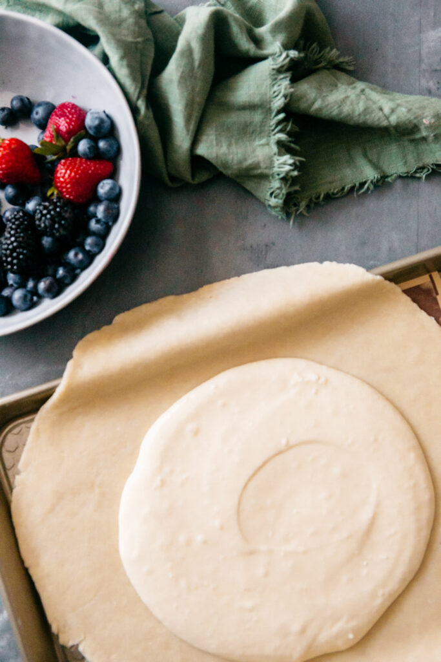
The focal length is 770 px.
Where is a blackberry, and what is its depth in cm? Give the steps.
Pixel: (55, 218)
Endpoints: (37, 207), (71, 229)
Apparent span = √((71 − 37)² + (229 − 207)²) = 40 px
Physical span ≈ 2.4 cm
Depth = focal length × physical span / apparent span = 770 × 2.4 / 40 = 46.2 cm
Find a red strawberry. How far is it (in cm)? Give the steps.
Pixel: (80, 177)
Endpoints: (55, 187), (112, 165)
Apparent span = √((112 − 55)² + (187 − 165)²) = 61 px
Physical span ≈ 3.7 cm
Depth = focal length × physical span / apparent span = 770 × 3.7 / 61 = 46.7 cm
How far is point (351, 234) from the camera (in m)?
0.50
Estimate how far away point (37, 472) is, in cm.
46.0
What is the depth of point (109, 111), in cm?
47.5
